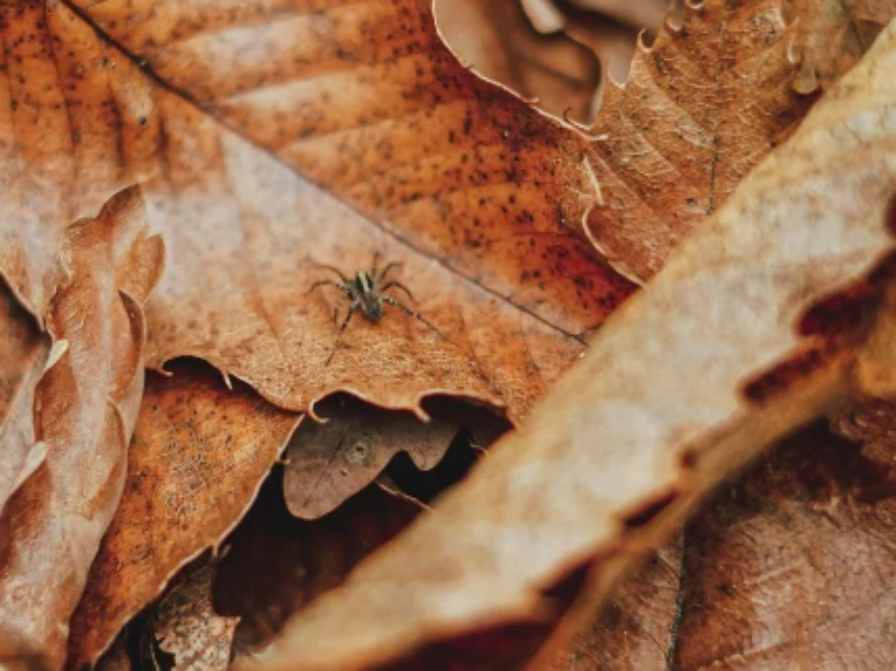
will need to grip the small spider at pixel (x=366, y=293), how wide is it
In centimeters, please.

1.0 cm

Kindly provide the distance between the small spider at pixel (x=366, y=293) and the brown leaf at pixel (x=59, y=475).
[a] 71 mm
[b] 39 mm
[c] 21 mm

[b]

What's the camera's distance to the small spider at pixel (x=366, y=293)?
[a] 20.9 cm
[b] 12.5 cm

[a]

